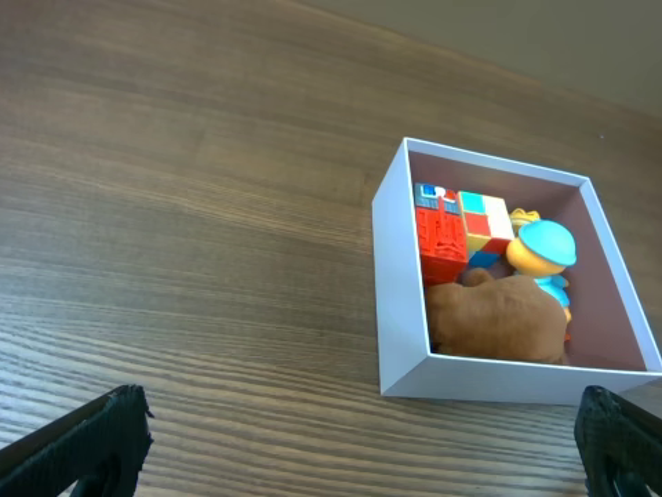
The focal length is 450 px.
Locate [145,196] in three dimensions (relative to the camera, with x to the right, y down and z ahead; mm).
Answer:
(-155, -44, 389)

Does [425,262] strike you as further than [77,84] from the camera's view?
No

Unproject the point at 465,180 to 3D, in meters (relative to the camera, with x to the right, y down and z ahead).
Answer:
(0.125, -0.063, 0.408)

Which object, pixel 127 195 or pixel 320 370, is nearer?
pixel 320 370

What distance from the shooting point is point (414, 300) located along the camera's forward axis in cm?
29.6

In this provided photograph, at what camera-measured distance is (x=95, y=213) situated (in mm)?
372

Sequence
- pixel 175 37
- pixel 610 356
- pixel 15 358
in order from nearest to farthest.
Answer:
pixel 15 358 → pixel 610 356 → pixel 175 37

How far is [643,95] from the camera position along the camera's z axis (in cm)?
65.7

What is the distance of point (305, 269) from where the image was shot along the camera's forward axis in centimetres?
38.6

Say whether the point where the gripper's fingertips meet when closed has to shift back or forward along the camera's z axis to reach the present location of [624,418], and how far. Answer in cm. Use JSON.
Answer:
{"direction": "back", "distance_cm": 2.0}

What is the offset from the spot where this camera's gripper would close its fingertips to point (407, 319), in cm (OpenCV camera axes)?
(4.6, 1.5, 20.9)

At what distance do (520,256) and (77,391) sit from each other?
0.345m

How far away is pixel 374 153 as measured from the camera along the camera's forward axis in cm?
48.2

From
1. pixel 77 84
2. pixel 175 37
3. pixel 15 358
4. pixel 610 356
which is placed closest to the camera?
pixel 15 358

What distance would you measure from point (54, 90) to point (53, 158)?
0.083 metres

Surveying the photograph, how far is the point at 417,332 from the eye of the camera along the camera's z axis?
284mm

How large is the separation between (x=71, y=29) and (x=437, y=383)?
496 mm

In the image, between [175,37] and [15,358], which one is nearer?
[15,358]

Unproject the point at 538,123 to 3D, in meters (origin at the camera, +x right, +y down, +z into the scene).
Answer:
(0.285, -0.171, 0.593)

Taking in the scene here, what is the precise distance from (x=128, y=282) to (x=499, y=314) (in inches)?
10.89

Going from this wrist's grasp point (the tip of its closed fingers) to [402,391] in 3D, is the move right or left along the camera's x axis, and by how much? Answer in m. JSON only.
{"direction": "right", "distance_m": 0.047}

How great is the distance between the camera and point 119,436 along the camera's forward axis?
88mm

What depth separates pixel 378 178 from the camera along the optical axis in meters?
0.464

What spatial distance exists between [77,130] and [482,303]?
1.230 feet

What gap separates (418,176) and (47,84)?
352 mm

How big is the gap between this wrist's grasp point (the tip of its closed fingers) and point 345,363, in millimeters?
260

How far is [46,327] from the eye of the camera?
31.7 cm
